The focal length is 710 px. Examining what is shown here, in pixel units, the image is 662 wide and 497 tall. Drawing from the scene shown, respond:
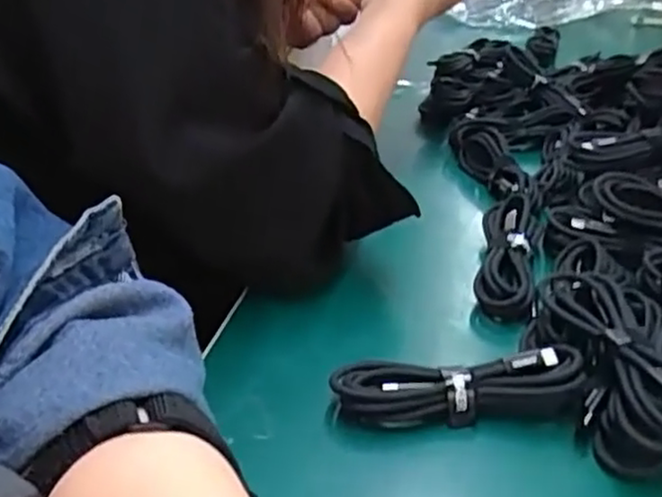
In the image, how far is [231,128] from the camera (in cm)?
35.2

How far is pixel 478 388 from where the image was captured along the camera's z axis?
0.335 m

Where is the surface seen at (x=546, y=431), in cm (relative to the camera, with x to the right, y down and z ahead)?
(9.9, 8.4, 33.0)

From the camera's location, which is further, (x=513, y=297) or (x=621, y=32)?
(x=621, y=32)

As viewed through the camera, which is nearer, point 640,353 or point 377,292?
point 640,353

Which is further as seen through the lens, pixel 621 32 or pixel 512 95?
pixel 621 32

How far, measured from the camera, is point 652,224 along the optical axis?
1.463 ft

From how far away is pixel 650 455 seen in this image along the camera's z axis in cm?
30.8

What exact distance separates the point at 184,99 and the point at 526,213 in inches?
9.28

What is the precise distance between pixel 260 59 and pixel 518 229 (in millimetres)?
199

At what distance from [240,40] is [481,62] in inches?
18.16

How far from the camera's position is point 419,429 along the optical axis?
333 mm

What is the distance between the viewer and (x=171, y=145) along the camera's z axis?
0.345m

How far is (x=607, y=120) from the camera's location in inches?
24.30

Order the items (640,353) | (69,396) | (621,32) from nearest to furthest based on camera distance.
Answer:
(69,396) < (640,353) < (621,32)

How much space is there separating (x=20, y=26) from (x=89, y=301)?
13.6 centimetres

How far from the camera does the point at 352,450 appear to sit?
0.328 metres

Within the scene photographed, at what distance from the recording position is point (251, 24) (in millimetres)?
340

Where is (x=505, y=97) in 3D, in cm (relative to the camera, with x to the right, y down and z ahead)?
(16.3, -14.1, 67.3)

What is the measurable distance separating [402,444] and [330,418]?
0.120 ft

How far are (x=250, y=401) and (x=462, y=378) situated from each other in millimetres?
104

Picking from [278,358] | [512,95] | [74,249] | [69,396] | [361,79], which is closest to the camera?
[69,396]

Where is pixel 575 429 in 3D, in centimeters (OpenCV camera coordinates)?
(11.0, 8.2, 32.6)
